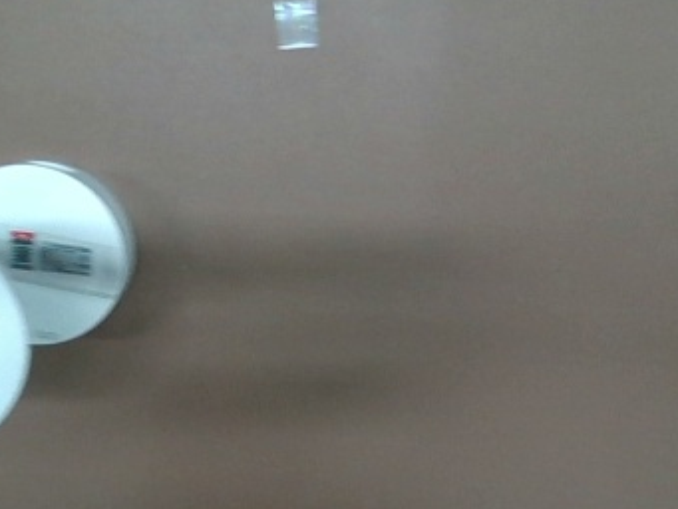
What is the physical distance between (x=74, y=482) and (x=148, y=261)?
17.7cm

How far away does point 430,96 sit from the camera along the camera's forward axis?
1.707 ft

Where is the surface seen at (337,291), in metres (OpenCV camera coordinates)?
(-0.002, 0.026, 0.540)

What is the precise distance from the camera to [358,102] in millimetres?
517

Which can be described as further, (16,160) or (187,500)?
(187,500)

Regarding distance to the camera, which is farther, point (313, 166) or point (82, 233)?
point (313, 166)

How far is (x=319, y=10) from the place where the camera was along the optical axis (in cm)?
50.4

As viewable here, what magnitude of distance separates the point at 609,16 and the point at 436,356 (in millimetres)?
252

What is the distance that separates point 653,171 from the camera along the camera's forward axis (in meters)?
0.543

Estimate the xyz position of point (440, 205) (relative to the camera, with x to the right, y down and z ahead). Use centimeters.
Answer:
(6.9, -3.2, 53.5)

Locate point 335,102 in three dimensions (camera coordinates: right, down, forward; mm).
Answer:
(-3, -98, 516)

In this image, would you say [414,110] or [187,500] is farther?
[187,500]

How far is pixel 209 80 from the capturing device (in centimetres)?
50.6

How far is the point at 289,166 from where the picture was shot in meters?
0.521

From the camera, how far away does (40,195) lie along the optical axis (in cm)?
47.9

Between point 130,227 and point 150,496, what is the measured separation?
20.2 centimetres

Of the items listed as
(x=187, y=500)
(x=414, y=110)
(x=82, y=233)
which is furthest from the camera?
(x=187, y=500)

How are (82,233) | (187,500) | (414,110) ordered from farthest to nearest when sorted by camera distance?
(187,500) > (414,110) > (82,233)

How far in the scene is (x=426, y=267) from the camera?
0.542 meters

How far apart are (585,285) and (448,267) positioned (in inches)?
3.96

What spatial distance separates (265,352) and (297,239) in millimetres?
84

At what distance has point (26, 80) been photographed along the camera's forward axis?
49.5 centimetres

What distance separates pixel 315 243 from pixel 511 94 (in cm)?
16.3
